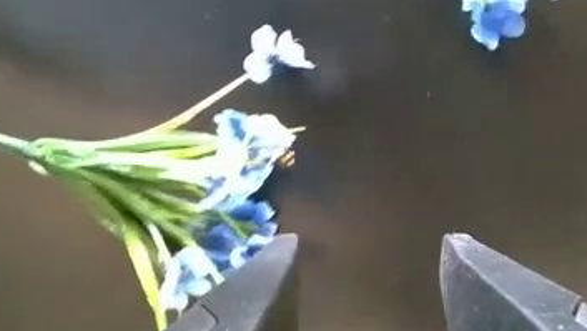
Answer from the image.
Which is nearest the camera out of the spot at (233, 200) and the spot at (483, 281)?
spot at (483, 281)
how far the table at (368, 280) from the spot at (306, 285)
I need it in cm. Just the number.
3.2
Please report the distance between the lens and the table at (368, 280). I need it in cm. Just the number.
27.6
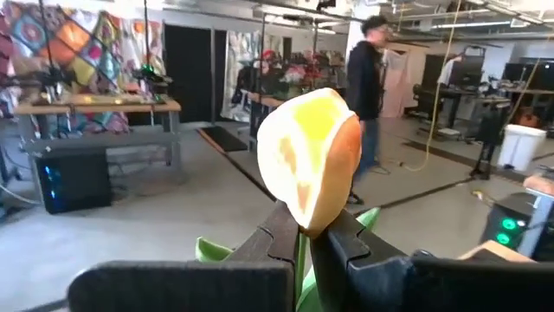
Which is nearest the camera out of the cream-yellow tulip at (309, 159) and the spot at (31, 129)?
cream-yellow tulip at (309, 159)
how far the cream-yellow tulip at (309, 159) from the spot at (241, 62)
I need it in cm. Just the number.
485.7
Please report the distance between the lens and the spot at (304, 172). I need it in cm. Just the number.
7.7
